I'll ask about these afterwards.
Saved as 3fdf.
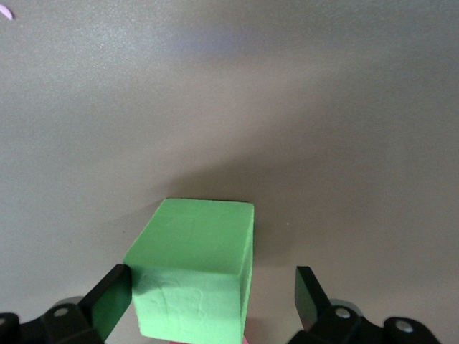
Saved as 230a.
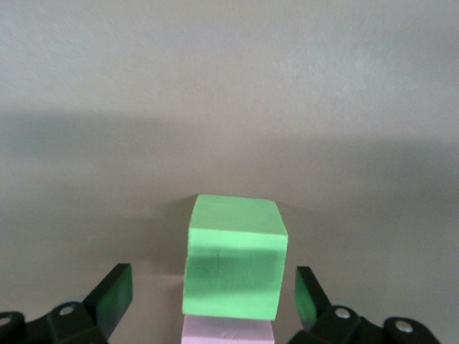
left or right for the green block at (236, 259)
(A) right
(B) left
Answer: (A) right
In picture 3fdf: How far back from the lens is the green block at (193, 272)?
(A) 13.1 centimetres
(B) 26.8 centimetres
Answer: (A) 13.1 centimetres
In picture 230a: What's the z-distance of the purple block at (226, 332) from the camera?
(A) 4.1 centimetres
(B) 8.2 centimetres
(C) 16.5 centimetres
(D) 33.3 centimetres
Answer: (C) 16.5 centimetres
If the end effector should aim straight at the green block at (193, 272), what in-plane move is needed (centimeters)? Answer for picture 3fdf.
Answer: 0.7 centimetres to the left, 1.9 centimetres up
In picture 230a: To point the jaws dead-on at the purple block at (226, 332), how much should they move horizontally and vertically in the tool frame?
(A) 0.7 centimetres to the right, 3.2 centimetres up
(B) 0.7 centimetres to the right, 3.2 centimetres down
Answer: (B) 0.7 centimetres to the right, 3.2 centimetres down
